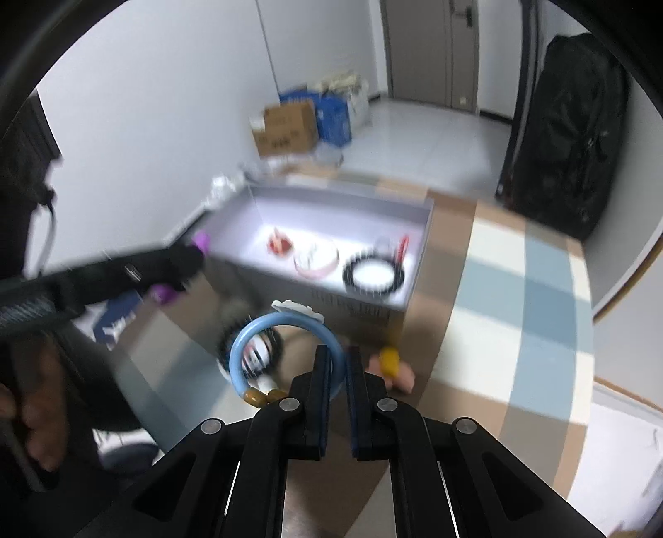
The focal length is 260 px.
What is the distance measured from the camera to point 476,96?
1.511 m

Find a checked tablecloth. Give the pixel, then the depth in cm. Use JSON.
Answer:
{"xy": [518, 298], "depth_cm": 18.4}

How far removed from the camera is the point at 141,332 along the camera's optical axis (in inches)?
8.21

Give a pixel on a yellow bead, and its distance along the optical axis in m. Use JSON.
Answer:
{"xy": [394, 368], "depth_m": 0.144}

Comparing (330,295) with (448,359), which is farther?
(448,359)

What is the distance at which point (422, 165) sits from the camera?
1114 millimetres

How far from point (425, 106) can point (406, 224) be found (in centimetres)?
235.4

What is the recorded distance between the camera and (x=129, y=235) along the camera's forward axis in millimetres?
707

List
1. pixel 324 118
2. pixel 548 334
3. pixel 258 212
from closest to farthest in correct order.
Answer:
1. pixel 548 334
2. pixel 258 212
3. pixel 324 118

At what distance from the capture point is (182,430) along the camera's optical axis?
0.148 meters

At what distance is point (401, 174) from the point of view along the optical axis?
107.1cm

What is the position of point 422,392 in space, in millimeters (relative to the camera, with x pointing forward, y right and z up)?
(154, 56, -70)

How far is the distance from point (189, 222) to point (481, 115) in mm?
2399

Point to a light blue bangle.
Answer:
[286,356]

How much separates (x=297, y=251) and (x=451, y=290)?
5.79 inches

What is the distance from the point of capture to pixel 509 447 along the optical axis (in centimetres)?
11.7

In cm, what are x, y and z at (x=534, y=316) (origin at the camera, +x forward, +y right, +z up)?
(17.0, 16.7, -2.5)

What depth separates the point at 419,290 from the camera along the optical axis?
0.672ft

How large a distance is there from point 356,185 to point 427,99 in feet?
7.637

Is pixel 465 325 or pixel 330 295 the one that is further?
pixel 465 325
